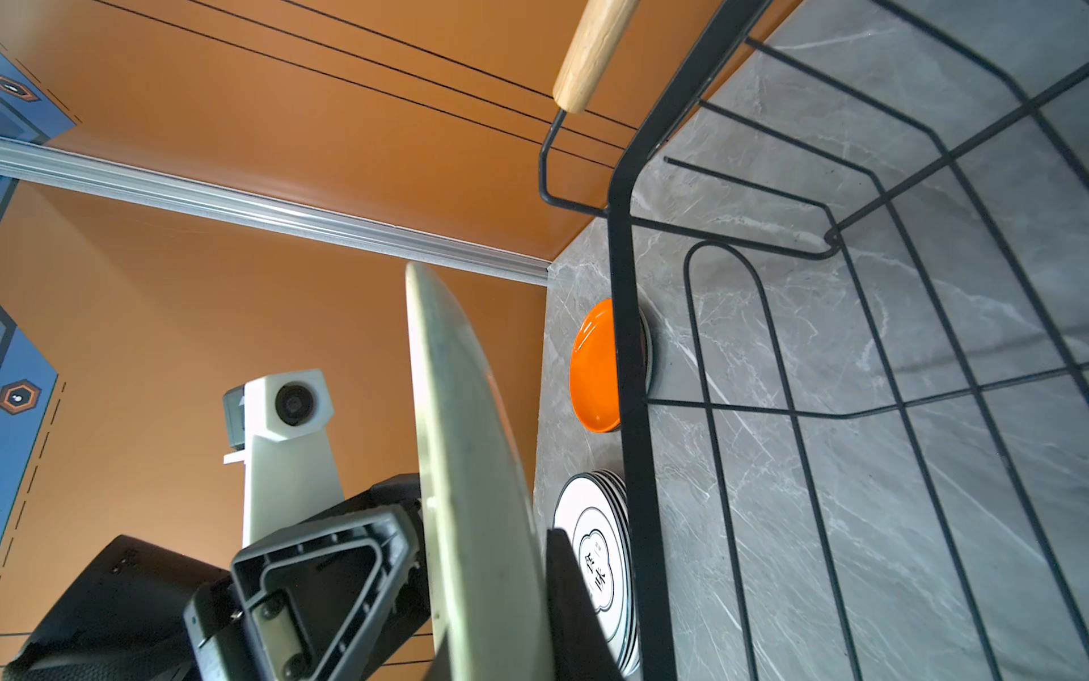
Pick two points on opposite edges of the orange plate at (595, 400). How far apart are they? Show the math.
Real size: about 14.5 cm
Edges: (589, 314), (596, 432)
Size in pixels = sqrt((596 - 589)^2 + (432 - 314)^2) = 118 px
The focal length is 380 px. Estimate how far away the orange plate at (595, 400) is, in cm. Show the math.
Depth = focal length * real size / size in pixels = 380 * 14.5 / 118 = 46.7 cm
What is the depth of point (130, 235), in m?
0.638
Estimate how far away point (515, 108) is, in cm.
46.1
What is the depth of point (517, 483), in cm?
7.5
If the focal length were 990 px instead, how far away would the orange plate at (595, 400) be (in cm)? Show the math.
Depth = focal length * real size / size in pixels = 990 * 14.5 / 118 = 121.7 cm
